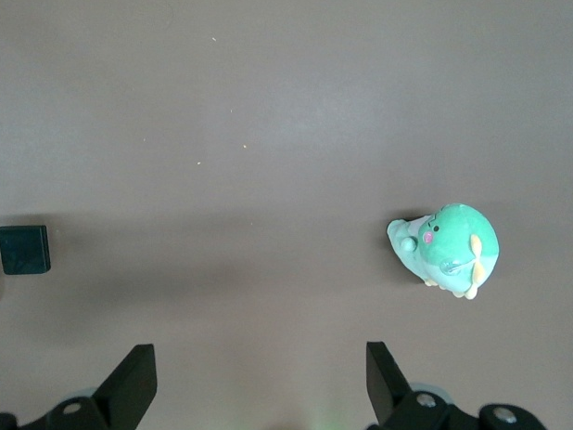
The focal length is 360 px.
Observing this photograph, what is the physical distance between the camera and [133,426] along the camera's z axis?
0.136m

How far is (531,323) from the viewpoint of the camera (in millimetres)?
685

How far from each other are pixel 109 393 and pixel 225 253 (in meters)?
0.517

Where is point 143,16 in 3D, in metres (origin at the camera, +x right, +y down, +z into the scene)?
(-0.229, -0.318, 0.572)

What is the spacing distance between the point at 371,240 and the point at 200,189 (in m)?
0.313

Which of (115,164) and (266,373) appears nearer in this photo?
(115,164)

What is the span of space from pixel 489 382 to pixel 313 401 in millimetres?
349

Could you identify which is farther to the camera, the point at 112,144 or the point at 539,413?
the point at 539,413

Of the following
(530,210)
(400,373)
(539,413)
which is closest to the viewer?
(400,373)

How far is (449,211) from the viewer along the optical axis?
19.33 inches

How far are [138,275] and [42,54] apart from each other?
393 mm

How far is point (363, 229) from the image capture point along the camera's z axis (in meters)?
0.641

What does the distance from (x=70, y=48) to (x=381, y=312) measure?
0.698 m

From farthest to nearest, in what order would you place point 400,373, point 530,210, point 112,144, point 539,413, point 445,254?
point 539,413 > point 530,210 > point 112,144 > point 445,254 > point 400,373

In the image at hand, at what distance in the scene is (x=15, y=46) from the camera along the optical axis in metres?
0.569

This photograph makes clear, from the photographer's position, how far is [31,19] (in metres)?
0.565

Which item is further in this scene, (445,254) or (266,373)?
(266,373)

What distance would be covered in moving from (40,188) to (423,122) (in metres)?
0.665

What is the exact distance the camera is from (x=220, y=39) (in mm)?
582

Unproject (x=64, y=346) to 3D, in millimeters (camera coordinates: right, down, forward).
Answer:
(-407, 242, 648)

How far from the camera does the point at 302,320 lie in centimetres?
66.2

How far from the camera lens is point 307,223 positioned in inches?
24.99

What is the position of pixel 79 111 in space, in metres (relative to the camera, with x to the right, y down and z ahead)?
(-0.343, -0.170, 0.589)
